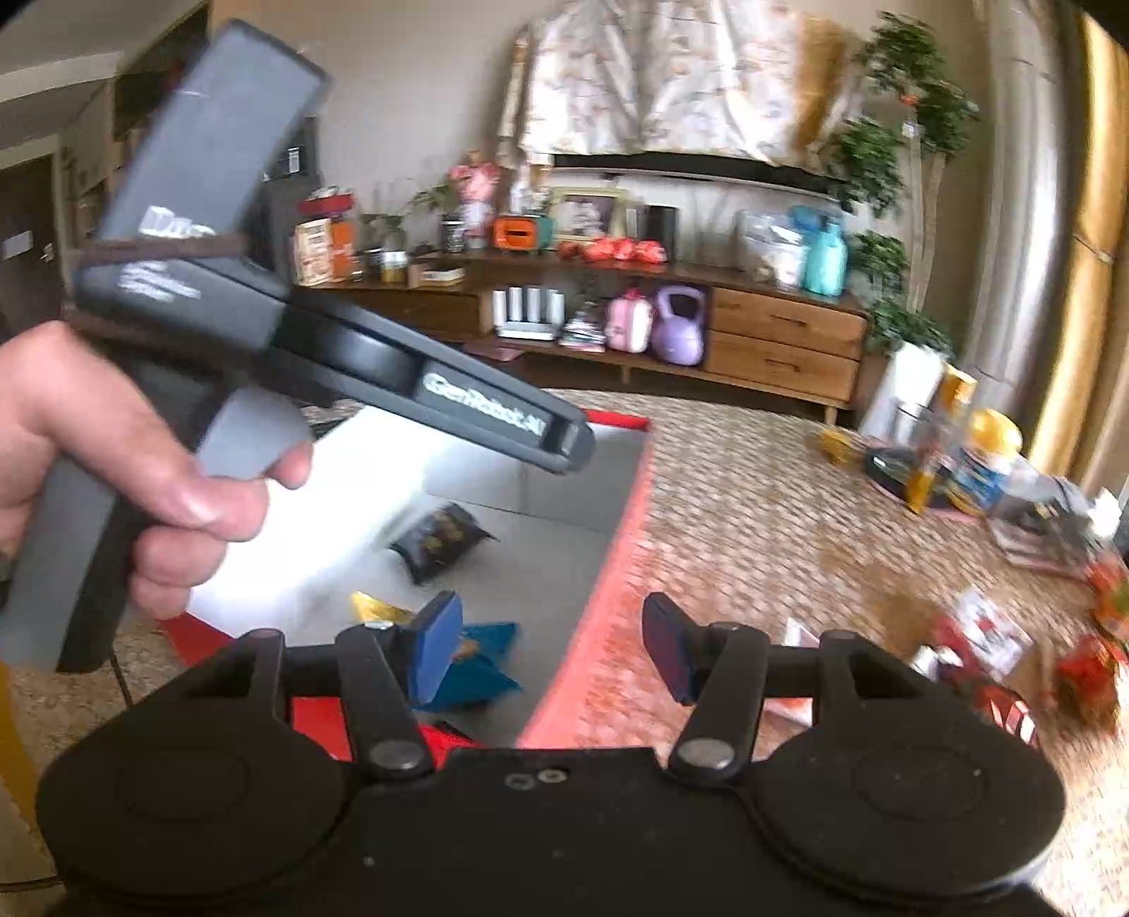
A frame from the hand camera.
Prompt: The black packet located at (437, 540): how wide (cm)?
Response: 4.5 cm

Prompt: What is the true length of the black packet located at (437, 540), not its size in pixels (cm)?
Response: 6.5 cm

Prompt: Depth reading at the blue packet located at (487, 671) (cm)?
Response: 28.7 cm

